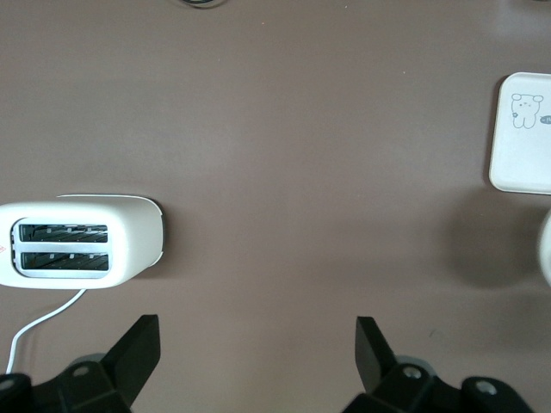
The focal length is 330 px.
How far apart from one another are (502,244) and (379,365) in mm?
677

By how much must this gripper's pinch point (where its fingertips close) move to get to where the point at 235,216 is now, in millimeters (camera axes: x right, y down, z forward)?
(-72, -50, 477)

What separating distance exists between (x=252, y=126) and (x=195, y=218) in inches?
8.09

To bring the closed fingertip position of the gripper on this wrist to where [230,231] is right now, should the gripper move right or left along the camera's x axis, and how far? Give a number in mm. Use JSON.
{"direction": "left", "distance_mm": 82}

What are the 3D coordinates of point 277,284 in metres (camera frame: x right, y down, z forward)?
(-0.001, 0.145, 0.655)

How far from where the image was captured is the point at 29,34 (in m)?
0.603

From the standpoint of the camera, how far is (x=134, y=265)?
1.718ft

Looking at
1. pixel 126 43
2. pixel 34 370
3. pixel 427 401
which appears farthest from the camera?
pixel 34 370

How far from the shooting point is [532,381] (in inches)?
26.81

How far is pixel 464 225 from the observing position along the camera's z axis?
64.9 cm

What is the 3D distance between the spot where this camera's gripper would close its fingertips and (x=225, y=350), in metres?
0.555

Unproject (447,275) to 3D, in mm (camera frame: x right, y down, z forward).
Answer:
(335, 130, 658)

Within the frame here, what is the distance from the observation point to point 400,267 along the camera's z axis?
25.78 inches

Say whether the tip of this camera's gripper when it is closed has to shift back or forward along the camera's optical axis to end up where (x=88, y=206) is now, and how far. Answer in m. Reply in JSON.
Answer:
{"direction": "forward", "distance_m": 0.337}

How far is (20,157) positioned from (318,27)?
609mm

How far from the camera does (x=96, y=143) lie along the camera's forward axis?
624 millimetres

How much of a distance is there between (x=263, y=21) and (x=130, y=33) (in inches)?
9.59

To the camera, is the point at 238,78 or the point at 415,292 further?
the point at 415,292

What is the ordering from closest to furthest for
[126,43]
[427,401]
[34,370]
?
[427,401], [126,43], [34,370]

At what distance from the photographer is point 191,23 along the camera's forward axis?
60.6cm

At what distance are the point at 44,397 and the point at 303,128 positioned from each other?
0.579m

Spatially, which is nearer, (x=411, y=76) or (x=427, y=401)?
(x=427, y=401)

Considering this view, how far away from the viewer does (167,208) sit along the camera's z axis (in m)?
0.638

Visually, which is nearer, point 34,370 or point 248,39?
point 248,39

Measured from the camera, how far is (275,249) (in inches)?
25.51

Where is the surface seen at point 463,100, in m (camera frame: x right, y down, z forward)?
(0.351, -0.208, 0.626)

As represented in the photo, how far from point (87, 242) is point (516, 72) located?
2.646ft
